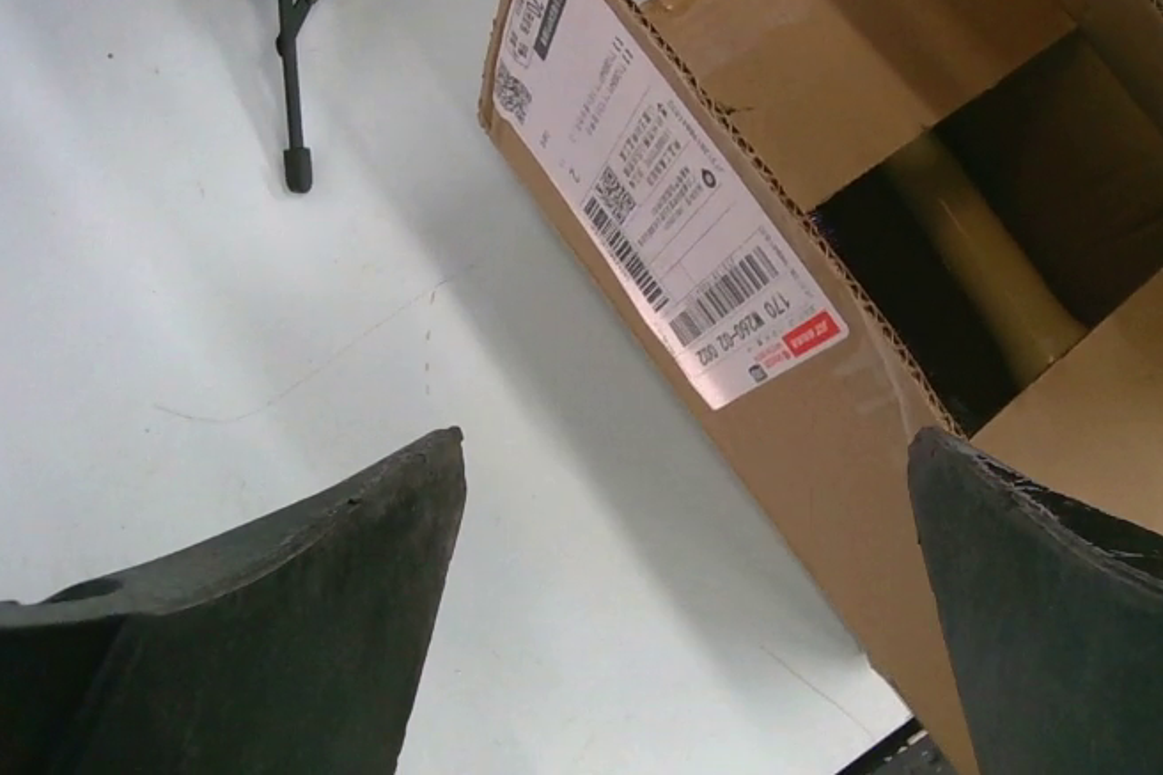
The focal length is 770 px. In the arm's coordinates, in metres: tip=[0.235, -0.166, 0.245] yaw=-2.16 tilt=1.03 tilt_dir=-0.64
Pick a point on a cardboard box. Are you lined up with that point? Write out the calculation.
Cardboard box: pixel (695, 114)
Where the gripper would land if lowered straight down: (650, 461)
Offset right in the image ~ 0.004 m
Offset up in the image ~ 0.078 m
Image right, in the arm's axes = (cos(yaw), sin(yaw)) = (cos(-2.16), sin(-2.16)) = (-0.556, -0.831)
Image up, in the arm's axes = (-sin(yaw), cos(yaw)) = (0.831, -0.556)
Move = offset right * image right + offset up * image up = 0.004 * (-0.556, -0.831) + 0.078 * (0.831, -0.556) = (0.063, -0.047) m
Target = tip + move = (0.235, -0.166) + (0.063, -0.047) = (0.298, -0.213) m
Length of the move = sqrt(0.063**2 + (-0.047)**2) = 0.079 m
Lined up (within 0.02 m)? 0.079 >= 0.02, so no
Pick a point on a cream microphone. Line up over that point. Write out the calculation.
Cream microphone: pixel (1034, 330)
Where the gripper would land if lowered straight down: (650, 461)
Offset right in the image ~ 0.179 m
Offset up in the image ~ 0.060 m
Image right, in the arm's axes = (cos(yaw), sin(yaw)) = (cos(-2.16), sin(-2.16)) = (-0.556, -0.831)
Image up, in the arm's axes = (-sin(yaw), cos(yaw)) = (0.831, -0.556)
Move = offset right * image right + offset up * image up = 0.179 * (-0.556, -0.831) + 0.060 * (0.831, -0.556) = (-0.050, -0.182) m
Target = tip + move = (0.235, -0.166) + (-0.050, -0.182) = (0.185, -0.348) m
Length of the move = sqrt((-0.050)**2 + (-0.182)**2) = 0.189 m
Lined up already (within 0.02 m)? 0.189 >= 0.02, so no
